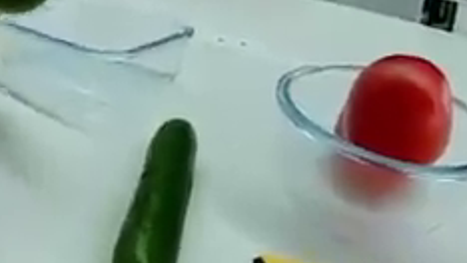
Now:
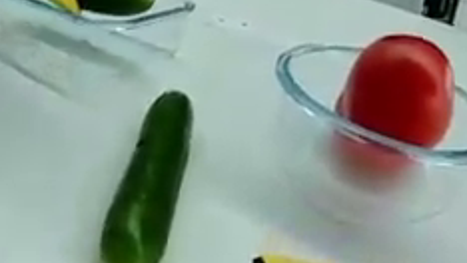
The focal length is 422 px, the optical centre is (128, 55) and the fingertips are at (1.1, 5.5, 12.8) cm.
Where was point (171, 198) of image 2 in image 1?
[177, 226]
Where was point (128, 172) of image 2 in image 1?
[134, 202]
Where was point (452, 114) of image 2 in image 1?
[450, 130]
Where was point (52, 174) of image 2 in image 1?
[60, 204]
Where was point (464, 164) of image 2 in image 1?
[464, 178]
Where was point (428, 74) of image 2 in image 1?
[425, 93]
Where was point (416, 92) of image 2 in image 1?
[414, 111]
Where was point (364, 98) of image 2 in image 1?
[363, 120]
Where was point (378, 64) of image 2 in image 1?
[376, 86]
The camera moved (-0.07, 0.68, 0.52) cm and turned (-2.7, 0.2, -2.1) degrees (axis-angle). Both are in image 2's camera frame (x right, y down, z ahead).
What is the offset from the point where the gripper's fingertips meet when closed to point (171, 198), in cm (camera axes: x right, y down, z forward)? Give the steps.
Match in image 1: (177, 226)
Lens distortion: too large to triangulate
Depth ≈ 19.9 cm
Right of the camera ≈ 2.1 cm
Down from the camera ≈ 7.1 cm
From the fingertips = (right, down, depth) − fingertips = (2.1, 7.1, 19.9) − (1.1, 5.5, 12.8) = (1.0, 1.6, 7.1) cm
Is that point where the fingertips would close? no
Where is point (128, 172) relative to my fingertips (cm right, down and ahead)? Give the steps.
Match in image 1: (134, 202)
Lens distortion: small
Without the rotation = (134, 202) rotated by (2.7, -0.2, 2.1) degrees = (127, 180)
Parallax in y = 180 − 172 = 8 px, too small to triangulate
Depth ≈ 21.5 cm
Right of the camera = (x − centre x) × depth / focal length = (128 − 128) × 21.5 / 422 = 0.0 cm
Down from the camera = (y − centre y) × depth / focal length = (172 − 55) × 21.5 / 422 = 6.0 cm
From the fingertips = (right, down, depth) − fingertips = (0.0, 6.0, 21.5) − (1.1, 5.5, 12.8) = (-1.1, 0.5, 8.7) cm
Is that point where the fingertips would close? no
